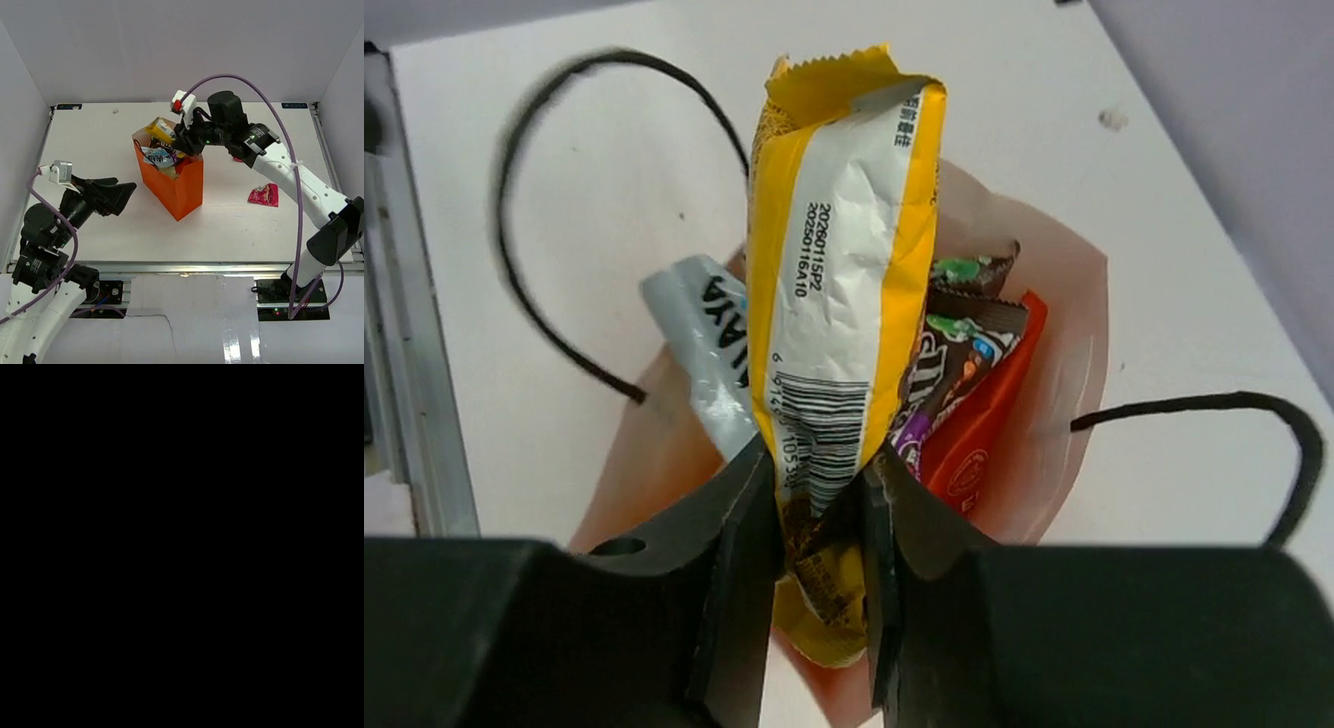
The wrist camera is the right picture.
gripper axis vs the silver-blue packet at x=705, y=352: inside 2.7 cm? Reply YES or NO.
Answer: NO
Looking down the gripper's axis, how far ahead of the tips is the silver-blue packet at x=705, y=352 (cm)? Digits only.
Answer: 5.9
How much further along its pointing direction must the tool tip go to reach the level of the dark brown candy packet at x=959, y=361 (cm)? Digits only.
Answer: 7.3
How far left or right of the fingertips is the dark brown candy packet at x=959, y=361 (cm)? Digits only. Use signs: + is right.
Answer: +5.0
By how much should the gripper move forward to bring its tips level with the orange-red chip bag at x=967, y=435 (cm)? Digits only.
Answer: 5.4
